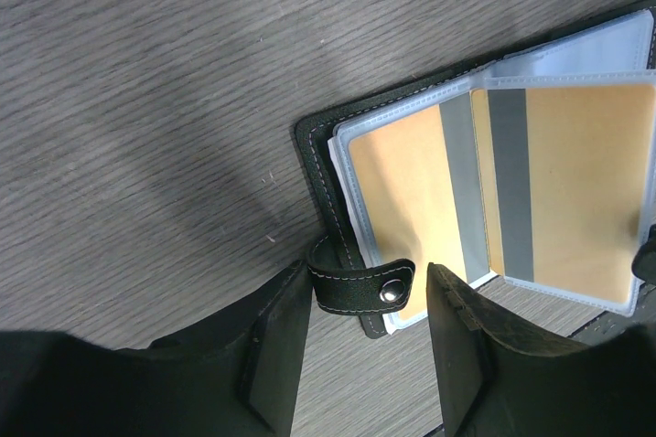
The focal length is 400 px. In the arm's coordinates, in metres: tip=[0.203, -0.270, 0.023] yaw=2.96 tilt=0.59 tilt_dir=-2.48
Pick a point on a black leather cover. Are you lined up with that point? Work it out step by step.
Black leather cover: pixel (349, 296)
Spot straight below the gripper: (365, 268)
Gap right in the picture ≈ -0.012 m
Gap up in the picture ≈ 0.001 m
Picture right, in the arm's axes = (cos(yaw), sin(yaw)) = (cos(2.96), sin(2.96)) = (-0.984, 0.181)
Picture up, in the arm's axes = (-sin(yaw), cos(yaw)) = (-0.181, -0.984)
Move = gap right × picture right + gap up × picture up = -0.012 × (-0.984, 0.181) + 0.001 × (-0.181, -0.984) = (0.012, -0.003) m
Target = tip + move = (0.203, -0.270) + (0.012, -0.003) = (0.215, -0.273) m
Distance to move = √(0.012² + (-0.003)²) = 0.012 m
Lined up (within 0.02 m)? 0.012 < 0.02, so yes
